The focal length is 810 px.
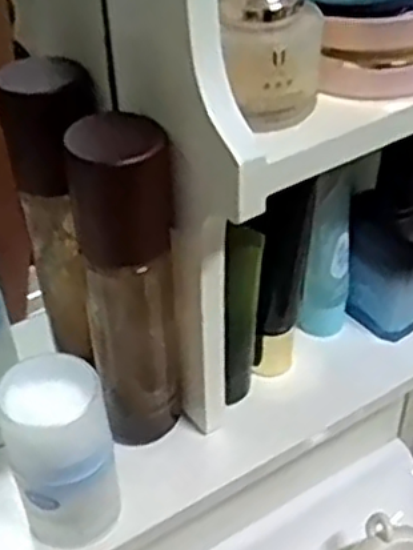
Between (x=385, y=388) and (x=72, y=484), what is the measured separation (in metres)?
0.224

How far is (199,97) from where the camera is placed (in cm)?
31.7

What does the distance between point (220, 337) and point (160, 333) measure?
0.030m

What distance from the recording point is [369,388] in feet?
1.622

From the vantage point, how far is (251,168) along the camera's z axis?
317mm

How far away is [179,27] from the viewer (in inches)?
12.21

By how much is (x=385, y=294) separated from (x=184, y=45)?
0.230 m

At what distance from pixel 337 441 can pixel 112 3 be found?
51.8 centimetres

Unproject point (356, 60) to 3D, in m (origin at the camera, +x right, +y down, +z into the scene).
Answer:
(0.062, -0.087, 0.351)

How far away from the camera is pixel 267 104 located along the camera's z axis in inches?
12.91

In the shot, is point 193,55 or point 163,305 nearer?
point 193,55

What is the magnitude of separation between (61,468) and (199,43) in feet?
0.598

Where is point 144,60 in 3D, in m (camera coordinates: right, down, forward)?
(-0.024, -0.084, 0.340)

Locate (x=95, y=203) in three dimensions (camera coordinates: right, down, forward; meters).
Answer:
(-0.046, -0.028, 0.343)

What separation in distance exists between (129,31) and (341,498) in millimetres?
478

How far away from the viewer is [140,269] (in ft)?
1.228

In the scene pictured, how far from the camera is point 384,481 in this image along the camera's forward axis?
685 millimetres

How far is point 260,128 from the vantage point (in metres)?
0.333

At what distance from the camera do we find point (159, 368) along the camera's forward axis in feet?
1.352
